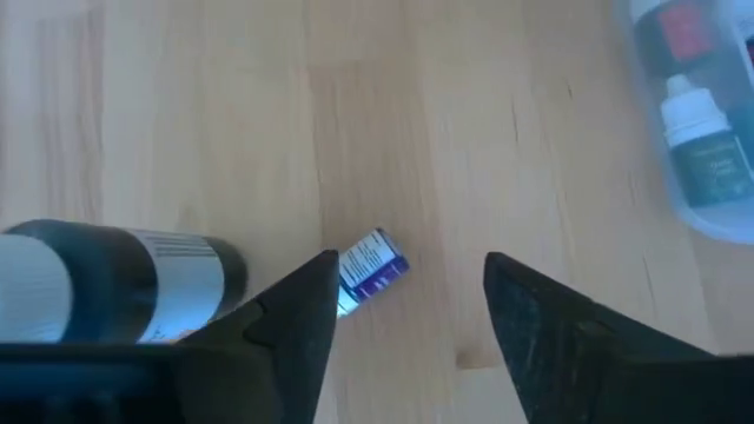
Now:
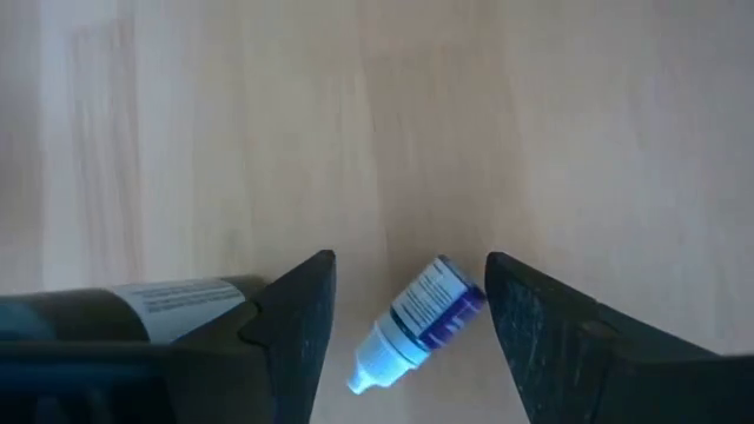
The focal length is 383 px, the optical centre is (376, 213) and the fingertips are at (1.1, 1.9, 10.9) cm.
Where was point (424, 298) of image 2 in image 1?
[361, 260]
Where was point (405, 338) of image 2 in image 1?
[342, 289]
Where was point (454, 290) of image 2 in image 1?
[384, 255]
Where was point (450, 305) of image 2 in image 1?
[380, 267]
